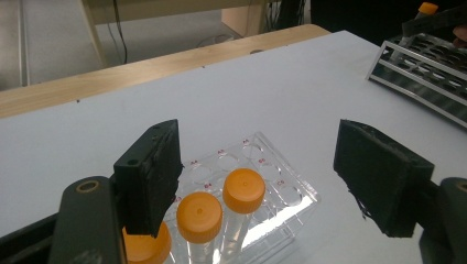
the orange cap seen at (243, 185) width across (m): 0.02
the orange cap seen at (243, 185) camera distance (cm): 12
